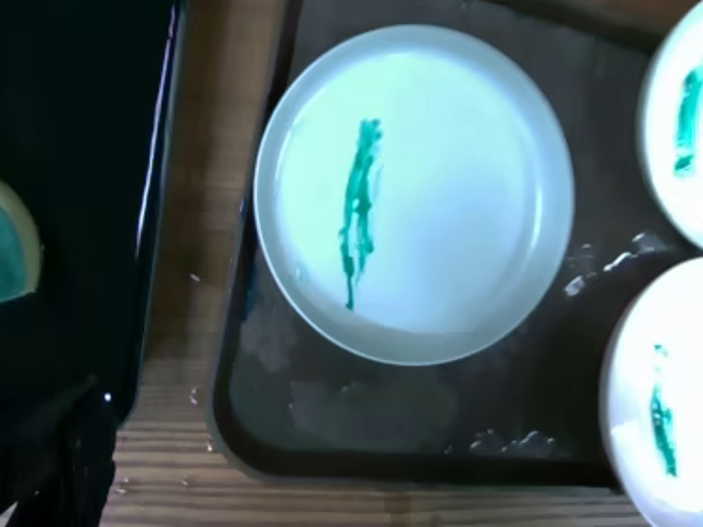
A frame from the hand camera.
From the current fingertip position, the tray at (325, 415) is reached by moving 50 mm left, 187 mm down and 177 mm forward.
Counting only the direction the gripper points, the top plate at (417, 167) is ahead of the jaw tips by 252 mm.
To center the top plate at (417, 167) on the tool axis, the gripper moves 1 mm right and 71 mm down.
